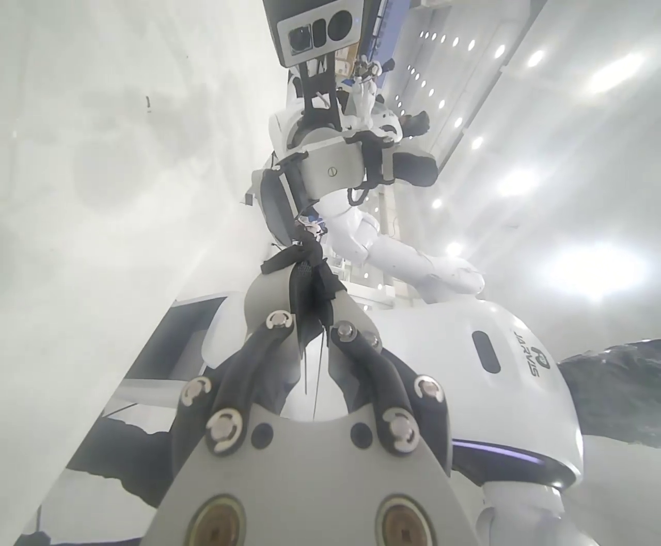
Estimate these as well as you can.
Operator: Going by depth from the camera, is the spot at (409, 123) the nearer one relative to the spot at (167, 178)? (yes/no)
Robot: no
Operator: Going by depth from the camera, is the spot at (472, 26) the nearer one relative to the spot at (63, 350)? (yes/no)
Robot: no
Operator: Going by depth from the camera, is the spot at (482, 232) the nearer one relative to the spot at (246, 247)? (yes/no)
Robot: no
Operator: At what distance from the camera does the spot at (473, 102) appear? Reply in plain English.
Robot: I'd say 4.6 m.
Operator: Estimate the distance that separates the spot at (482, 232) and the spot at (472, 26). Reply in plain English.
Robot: Looks like 3.8 m.
